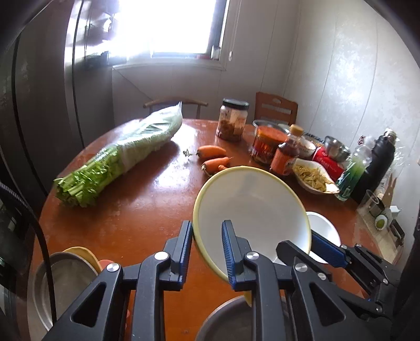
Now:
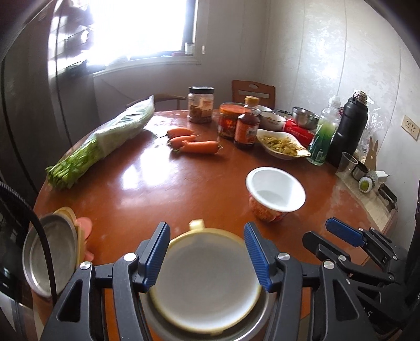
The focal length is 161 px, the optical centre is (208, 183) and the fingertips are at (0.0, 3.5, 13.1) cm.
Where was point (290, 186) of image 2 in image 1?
[327, 232]
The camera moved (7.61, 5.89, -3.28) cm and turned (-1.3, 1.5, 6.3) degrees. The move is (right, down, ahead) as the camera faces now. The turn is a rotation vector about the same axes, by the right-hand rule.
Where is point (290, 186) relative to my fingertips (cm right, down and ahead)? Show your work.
Same point in image 1: (327, 232)
Lens distortion: too large to triangulate
Depth ≈ 28.4 cm
Right of the camera ≈ 15.9 cm
Down from the camera ≈ 0.6 cm
From the fingertips = (right, down, depth) − fingertips = (15.9, 0.6, 28.4) − (0.0, 3.5, 13.1) = (15.9, -2.9, 15.3) cm
Would the fingertips close on that exact spot? no
